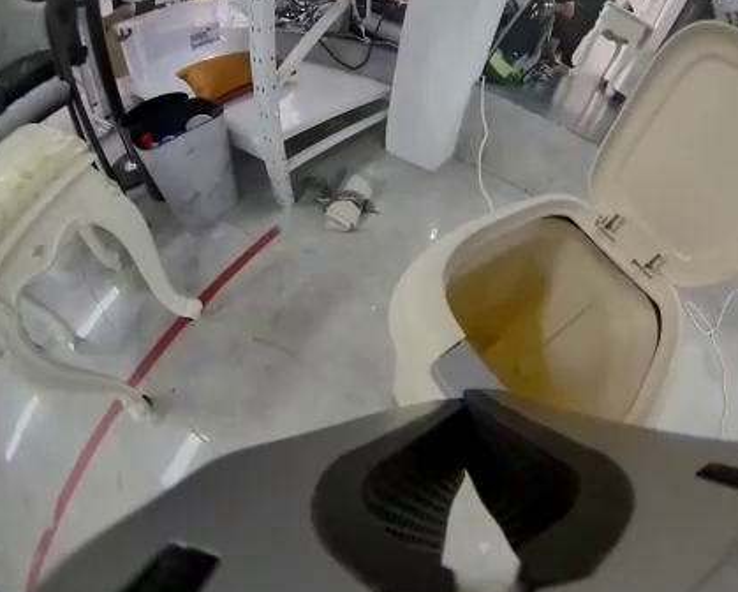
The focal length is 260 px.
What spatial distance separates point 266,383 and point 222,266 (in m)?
0.288

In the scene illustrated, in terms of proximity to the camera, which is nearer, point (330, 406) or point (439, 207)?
point (330, 406)

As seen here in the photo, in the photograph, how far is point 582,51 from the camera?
51.00 inches

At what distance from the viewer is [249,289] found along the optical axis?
23.12 inches

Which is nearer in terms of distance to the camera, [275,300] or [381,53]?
[275,300]

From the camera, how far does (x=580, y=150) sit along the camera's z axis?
56.9 centimetres

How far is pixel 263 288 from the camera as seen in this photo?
0.591 m

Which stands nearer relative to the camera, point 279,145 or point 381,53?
point 279,145

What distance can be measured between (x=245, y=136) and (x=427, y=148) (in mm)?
532

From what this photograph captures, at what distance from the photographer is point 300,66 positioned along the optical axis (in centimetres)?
85.5

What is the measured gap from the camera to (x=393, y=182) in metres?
0.776

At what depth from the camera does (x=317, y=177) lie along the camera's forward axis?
0.774 meters

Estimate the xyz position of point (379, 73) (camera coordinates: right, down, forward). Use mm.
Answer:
(-15, -799, 792)

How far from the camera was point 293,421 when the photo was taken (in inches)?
18.38

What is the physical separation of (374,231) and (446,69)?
501mm

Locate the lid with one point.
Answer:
(712,148)

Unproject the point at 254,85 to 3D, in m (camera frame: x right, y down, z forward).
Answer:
(-0.252, -0.394, 0.441)

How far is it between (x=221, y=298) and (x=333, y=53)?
96.1 centimetres
